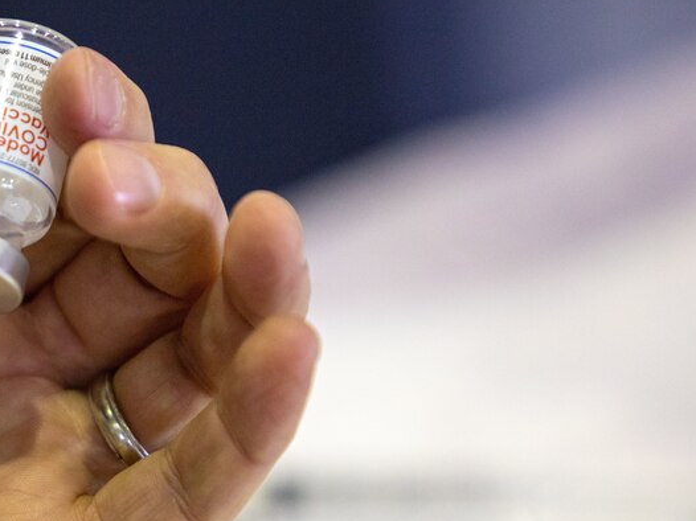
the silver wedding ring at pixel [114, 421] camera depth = 36.6 cm
